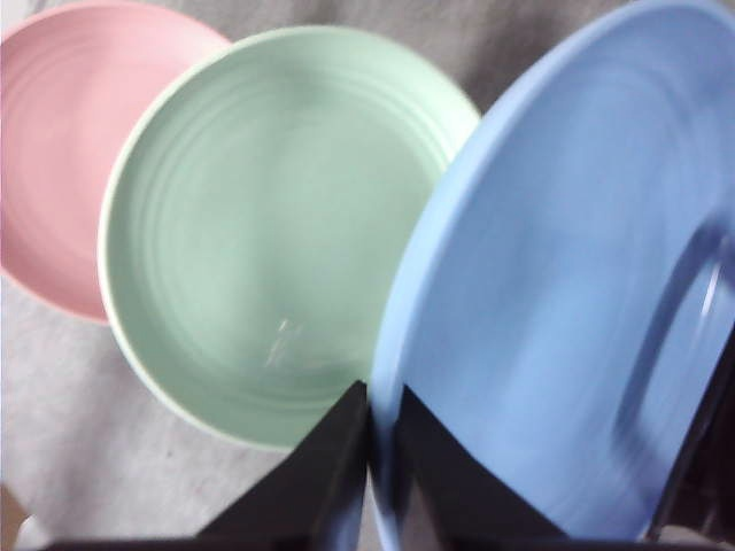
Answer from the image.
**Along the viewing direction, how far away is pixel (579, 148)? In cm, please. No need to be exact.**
about 14 cm

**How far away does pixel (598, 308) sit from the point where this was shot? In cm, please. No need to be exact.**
about 18 cm

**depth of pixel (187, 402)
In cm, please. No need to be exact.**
about 23 cm

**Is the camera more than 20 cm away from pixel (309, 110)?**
yep

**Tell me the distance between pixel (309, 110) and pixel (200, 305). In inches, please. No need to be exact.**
about 4 in

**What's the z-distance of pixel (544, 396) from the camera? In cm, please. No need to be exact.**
about 18 cm

